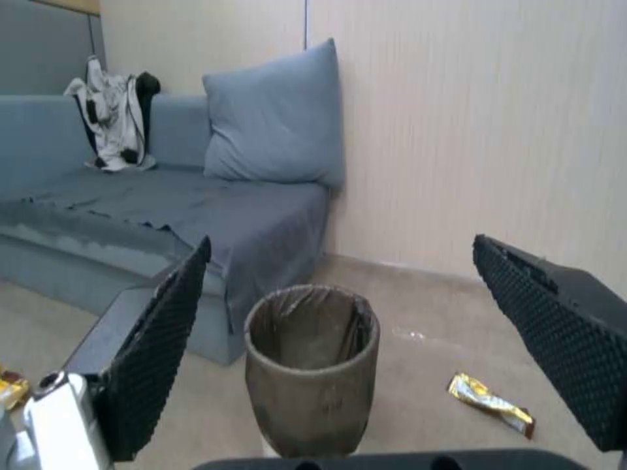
Let me know the depth of the yellow wrapper @ 489,403. [meters]
=> ~0.80 metres
Let me know the depth of point 302,215. [meters]
=> ~1.17 metres
Let me know the depth of point 293,277. [meters]
=> ~1.13 metres
Let me know the depth of point 342,35. [meters]
=> ~1.37 metres
